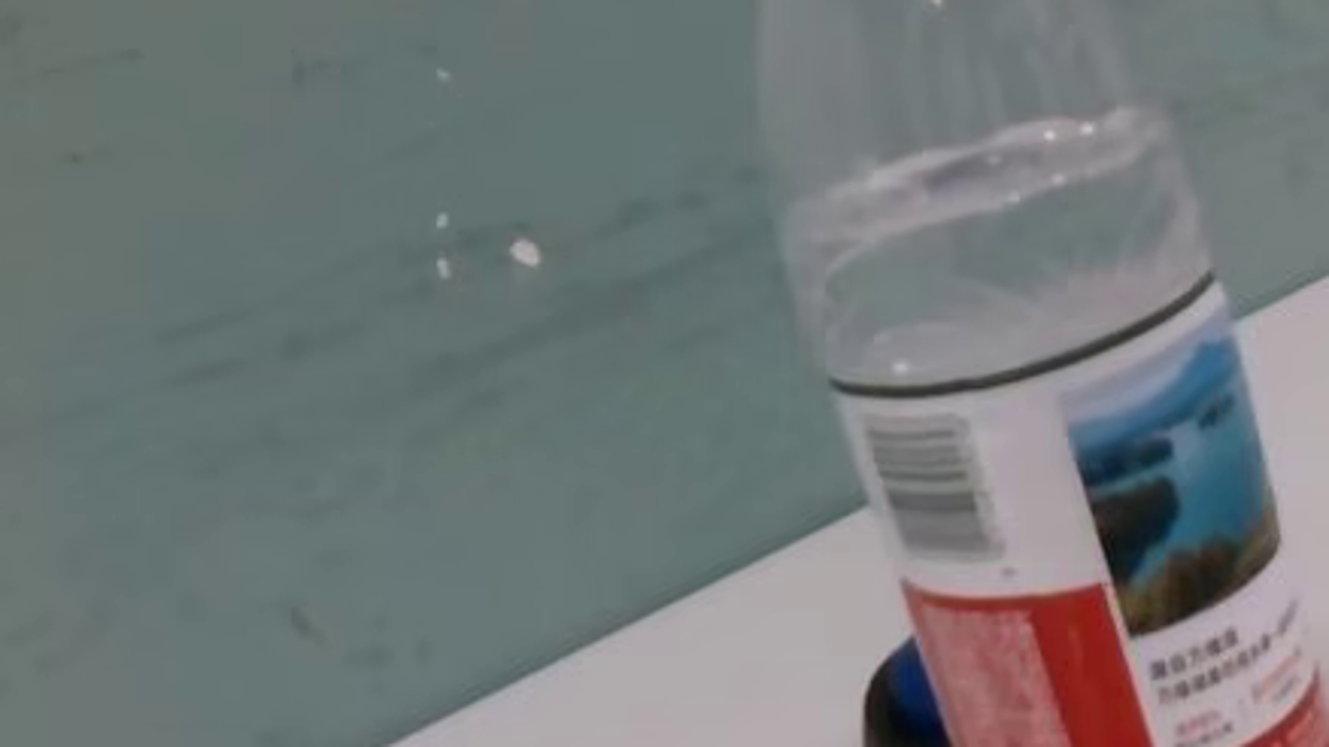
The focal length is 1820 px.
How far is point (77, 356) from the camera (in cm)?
50.9
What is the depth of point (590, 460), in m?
0.579
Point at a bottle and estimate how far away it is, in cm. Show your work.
Pixel: (990, 235)
Endpoints: (837, 403), (1214, 284)
Size in the image = √((1214 − 837)² + (403 − 284)²) = 395 px
Real size ≈ 6.1 cm
Depth = focal length × real size ÷ size in the image = 1820 × 6.1 ÷ 395 = 28.1 cm
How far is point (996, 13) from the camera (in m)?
0.270
